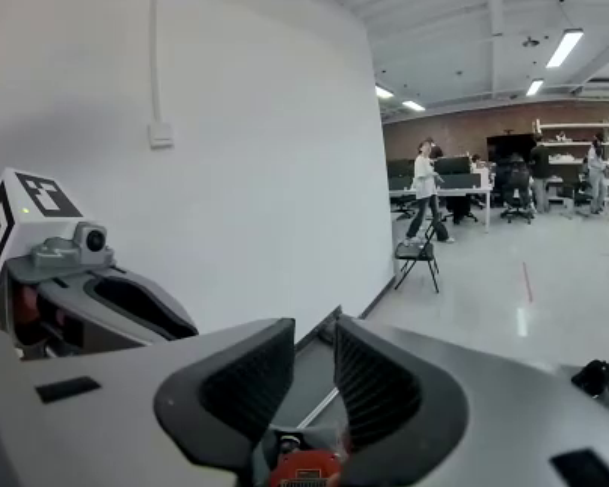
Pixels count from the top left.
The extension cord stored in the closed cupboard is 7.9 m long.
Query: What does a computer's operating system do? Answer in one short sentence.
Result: It manages the computer's hardware and lets other programs run on it.
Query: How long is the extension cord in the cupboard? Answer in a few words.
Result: 7.9 m long
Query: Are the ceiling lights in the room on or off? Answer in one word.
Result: On
Query: Can you tell me whether the spot at pixel column 128, row 107 or the chair located at column 413, row 257 is closer to the camera?
Result: The spot at pixel column 128, row 107.
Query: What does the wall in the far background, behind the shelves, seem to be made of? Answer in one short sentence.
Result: It seems to be made of brick.
Query: Say how far the chair located at column 413, row 257 is from the spot at pixel column 392, row 45.
Result: 2.62 metres.
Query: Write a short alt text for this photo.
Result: A gripper's dark jaws beside a white wall, with people and desks in a large open workspace beyond.
